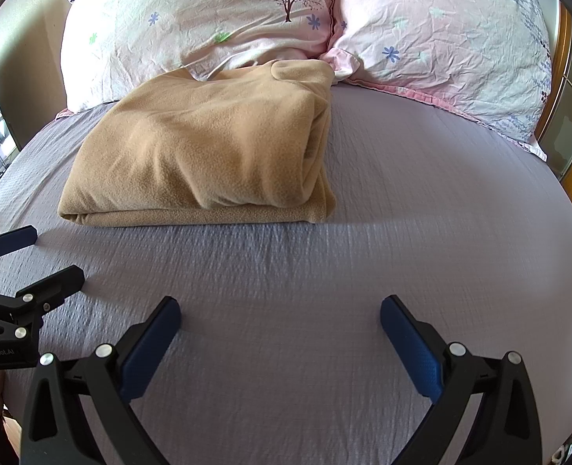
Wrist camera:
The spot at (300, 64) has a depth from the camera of 8.1 inches.
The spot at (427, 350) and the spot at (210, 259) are 4.6 inches apart.
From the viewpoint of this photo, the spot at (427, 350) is 2.6 inches away.
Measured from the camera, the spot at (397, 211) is 6.3 inches away.
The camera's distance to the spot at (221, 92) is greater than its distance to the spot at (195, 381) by 2.6 inches.
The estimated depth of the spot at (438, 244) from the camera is 5.6 inches.
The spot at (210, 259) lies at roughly 5.2 inches from the camera.
